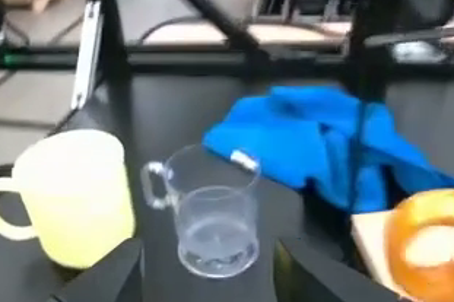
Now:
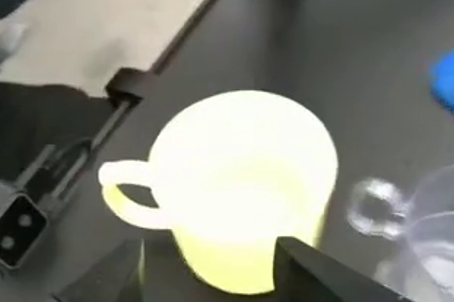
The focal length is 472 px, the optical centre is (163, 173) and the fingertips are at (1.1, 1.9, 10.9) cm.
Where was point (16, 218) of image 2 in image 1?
out of view
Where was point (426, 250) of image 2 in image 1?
[201, 221]
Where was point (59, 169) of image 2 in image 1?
out of view
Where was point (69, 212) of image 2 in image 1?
out of view
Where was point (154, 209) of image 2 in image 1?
[22, 229]
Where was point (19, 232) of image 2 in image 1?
out of view
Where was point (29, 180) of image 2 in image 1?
out of view
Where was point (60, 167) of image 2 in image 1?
out of view
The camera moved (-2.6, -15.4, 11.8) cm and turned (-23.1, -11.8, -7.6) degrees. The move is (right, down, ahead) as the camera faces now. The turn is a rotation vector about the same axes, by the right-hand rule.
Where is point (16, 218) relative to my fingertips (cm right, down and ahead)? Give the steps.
In image 1: out of view, so can't triangulate
Estimated depth: about 30.5 cm
Right of the camera = (x - centre x) * depth / focal length = (16 - 163) * 30.5 / 472 = -9.5 cm
Down from the camera = (y - centre y) * depth / focal length = (218 - 173) * 30.5 / 472 = 2.9 cm
From the fingertips = (right, down, depth) - fingertips = (-9.5, 2.9, 30.5) - (1.1, 1.9, 10.9) = (-10.6, 1.0, 19.6) cm
Between the fingers? no
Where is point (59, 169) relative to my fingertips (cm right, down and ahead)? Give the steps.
In image 1: out of view, so can't triangulate
Estimated depth: about 34.3 cm
Right of the camera = (x - centre x) * depth / focal length = (59 - 163) * 34.3 / 472 = -7.6 cm
Down from the camera = (y - centre y) * depth / focal length = (169 - 173) * 34.3 / 472 = -0.3 cm
From the fingertips = (right, down, depth) - fingertips = (-7.6, -0.3, 34.3) - (1.1, 1.9, 10.9) = (-8.7, -2.2, 23.4) cm
Between the fingers? no
